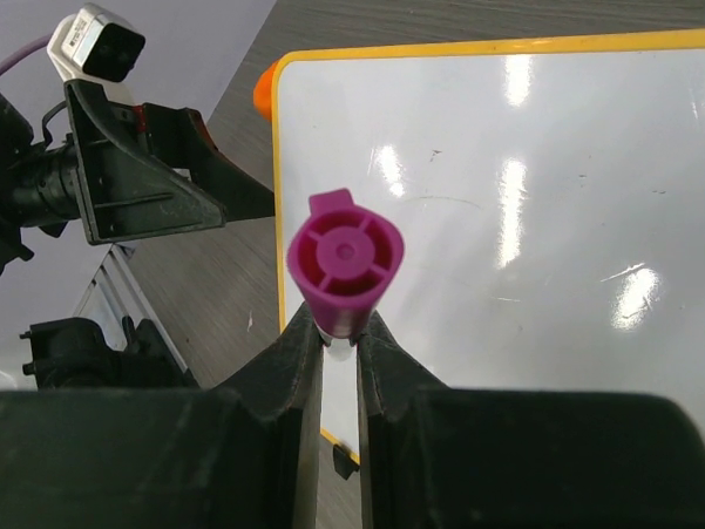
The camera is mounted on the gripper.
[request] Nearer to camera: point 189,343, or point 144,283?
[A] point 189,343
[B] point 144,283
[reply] A
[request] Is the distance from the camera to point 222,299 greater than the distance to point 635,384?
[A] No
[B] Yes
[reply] B
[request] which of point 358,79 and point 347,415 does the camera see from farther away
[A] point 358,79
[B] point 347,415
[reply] B
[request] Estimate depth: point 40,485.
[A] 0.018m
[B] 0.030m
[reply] B
